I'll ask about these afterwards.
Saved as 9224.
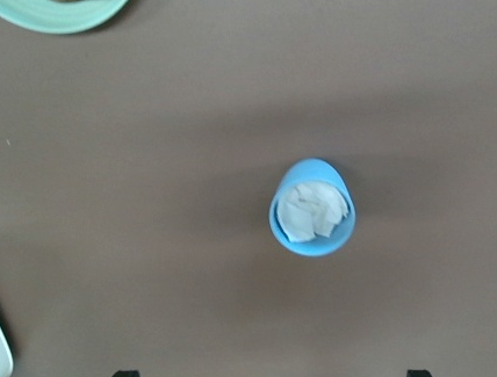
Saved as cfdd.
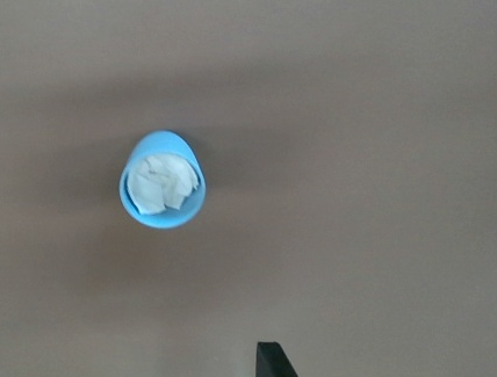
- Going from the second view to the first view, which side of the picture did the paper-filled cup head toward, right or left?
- right
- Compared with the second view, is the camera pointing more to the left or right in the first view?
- left
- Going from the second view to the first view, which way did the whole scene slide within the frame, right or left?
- right
